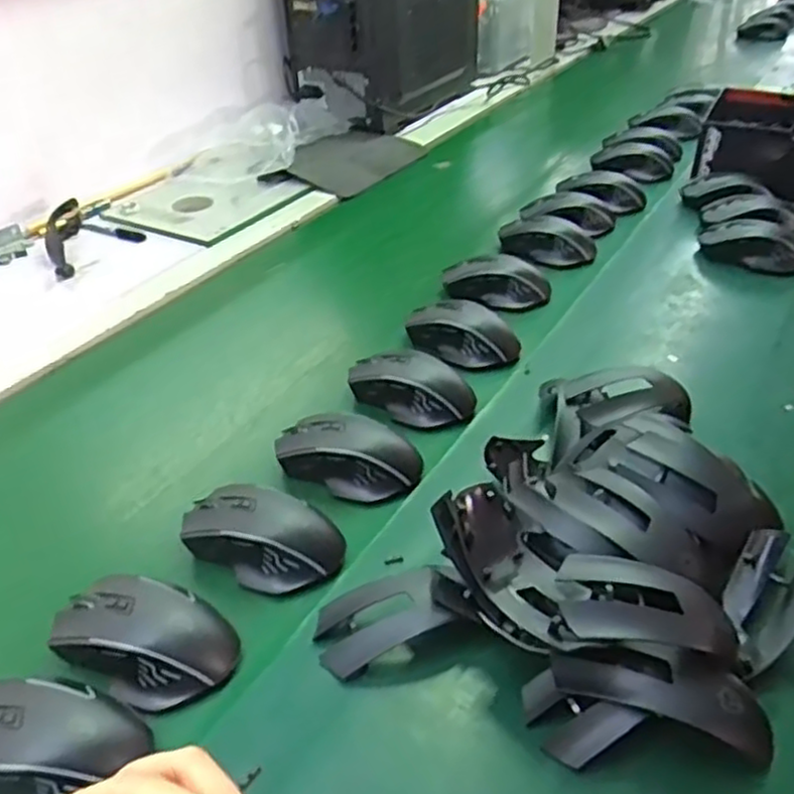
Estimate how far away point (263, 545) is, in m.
0.507
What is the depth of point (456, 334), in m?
0.720
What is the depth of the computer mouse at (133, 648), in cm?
46.1
